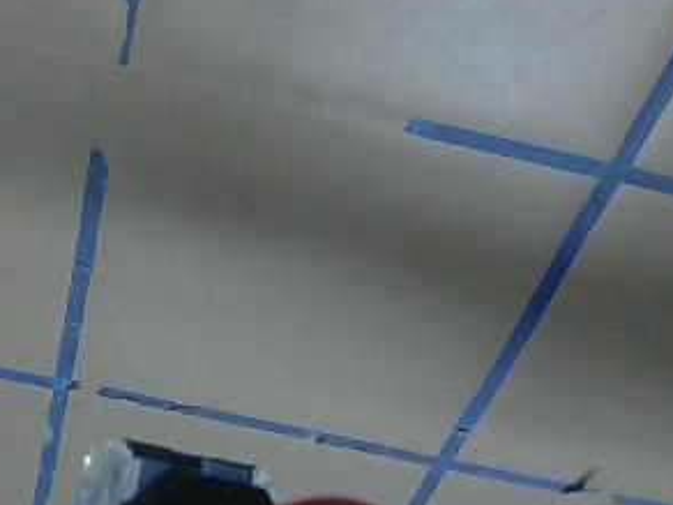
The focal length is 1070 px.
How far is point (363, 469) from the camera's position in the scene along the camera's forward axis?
0.688 metres

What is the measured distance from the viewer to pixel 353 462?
68.3cm

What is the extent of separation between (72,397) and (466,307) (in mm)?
244

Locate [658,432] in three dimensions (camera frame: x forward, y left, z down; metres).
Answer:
(0.656, -0.186, 0.104)

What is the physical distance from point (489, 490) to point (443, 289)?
0.184 metres

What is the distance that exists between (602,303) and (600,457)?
0.135 metres

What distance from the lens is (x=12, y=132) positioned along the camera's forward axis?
506 millimetres

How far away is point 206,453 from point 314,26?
1.042 ft

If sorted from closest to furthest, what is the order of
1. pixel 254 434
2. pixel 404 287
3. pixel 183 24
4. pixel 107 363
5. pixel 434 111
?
pixel 183 24 → pixel 434 111 → pixel 404 287 → pixel 107 363 → pixel 254 434

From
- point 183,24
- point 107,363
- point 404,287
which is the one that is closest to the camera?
point 183,24

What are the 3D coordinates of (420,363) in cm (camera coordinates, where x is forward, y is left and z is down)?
(61.8, -4.7, 6.2)

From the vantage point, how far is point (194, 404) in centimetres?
64.8

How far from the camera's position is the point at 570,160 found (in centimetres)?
51.7

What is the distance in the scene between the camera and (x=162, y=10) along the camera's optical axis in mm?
460

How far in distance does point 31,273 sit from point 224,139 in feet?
0.475

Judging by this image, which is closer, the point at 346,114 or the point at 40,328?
the point at 346,114

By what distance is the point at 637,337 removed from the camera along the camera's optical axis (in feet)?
1.973

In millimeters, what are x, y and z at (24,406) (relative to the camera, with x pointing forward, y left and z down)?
(653, 193, 96)

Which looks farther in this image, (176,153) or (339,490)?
(339,490)

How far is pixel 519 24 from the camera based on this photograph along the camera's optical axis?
46.6 centimetres

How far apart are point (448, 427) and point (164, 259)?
0.682ft

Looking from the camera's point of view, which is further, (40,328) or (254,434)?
(254,434)

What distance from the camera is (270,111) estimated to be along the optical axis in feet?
1.634
